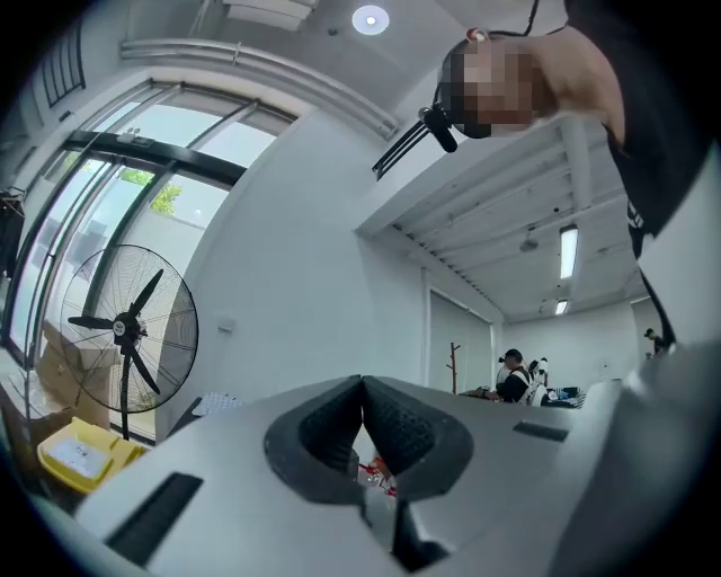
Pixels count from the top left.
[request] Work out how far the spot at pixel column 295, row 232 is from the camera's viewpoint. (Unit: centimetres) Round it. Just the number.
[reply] 140
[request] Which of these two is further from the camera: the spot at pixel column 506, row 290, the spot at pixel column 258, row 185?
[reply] spot at pixel column 506, row 290
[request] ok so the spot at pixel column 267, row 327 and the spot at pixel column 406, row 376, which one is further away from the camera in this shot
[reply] spot at pixel column 406, row 376
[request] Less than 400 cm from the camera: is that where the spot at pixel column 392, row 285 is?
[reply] yes
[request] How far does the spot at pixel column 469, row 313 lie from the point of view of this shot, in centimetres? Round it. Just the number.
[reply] 325
